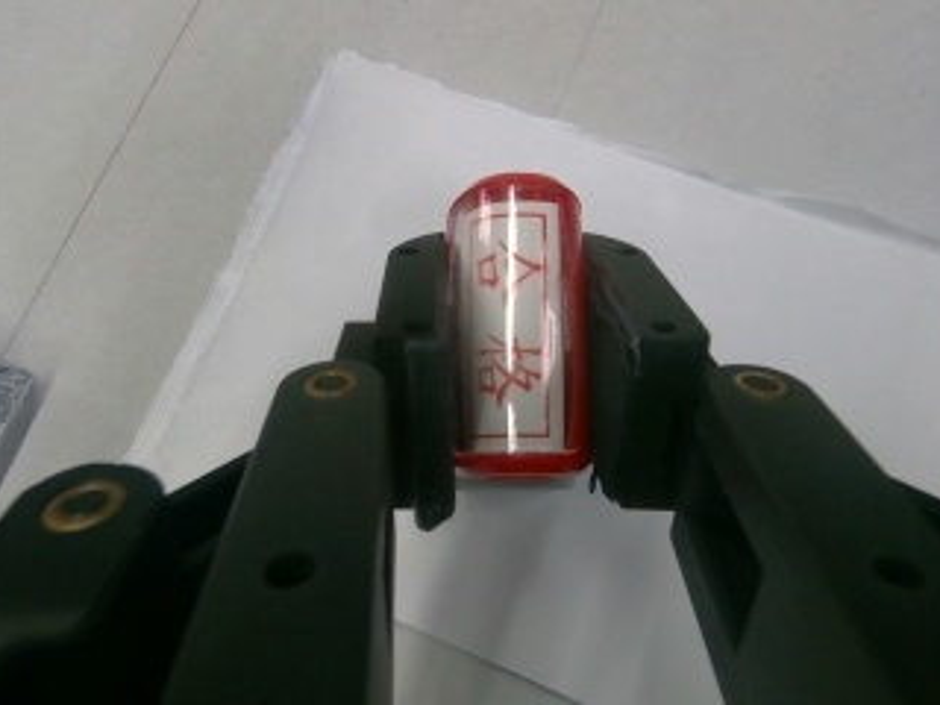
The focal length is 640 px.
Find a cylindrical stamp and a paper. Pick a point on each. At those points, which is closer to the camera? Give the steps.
Cylindrical stamp: at (512, 230), depth ≈ 10.4 cm
Paper: at (832, 301), depth ≈ 13.2 cm
Comparison: 10.4 < 13.2
Closer: cylindrical stamp
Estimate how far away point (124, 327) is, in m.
0.14
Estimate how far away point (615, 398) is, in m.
0.09
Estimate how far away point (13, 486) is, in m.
0.13
